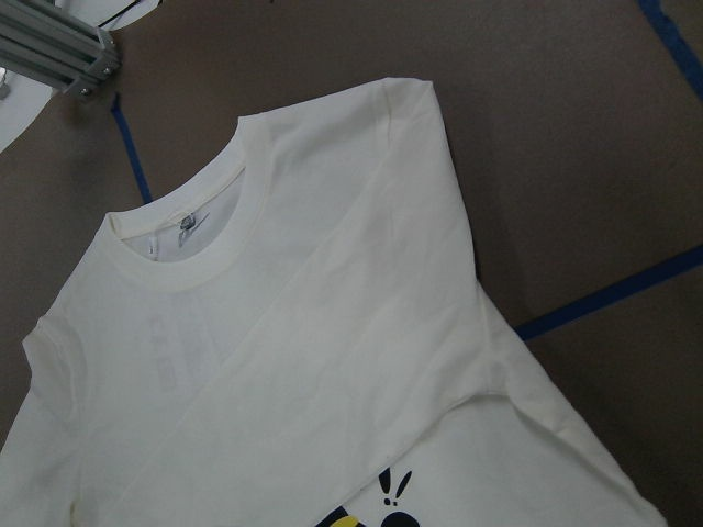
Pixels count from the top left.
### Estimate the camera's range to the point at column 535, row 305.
321 millimeters.

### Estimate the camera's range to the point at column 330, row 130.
391 millimeters.

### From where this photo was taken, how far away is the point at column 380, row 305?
363 millimeters.

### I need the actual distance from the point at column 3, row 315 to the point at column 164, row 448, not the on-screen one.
261 millimeters.

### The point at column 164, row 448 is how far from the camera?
437 millimeters.

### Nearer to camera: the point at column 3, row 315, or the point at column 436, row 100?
The point at column 436, row 100.

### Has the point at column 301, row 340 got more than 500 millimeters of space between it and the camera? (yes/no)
No.

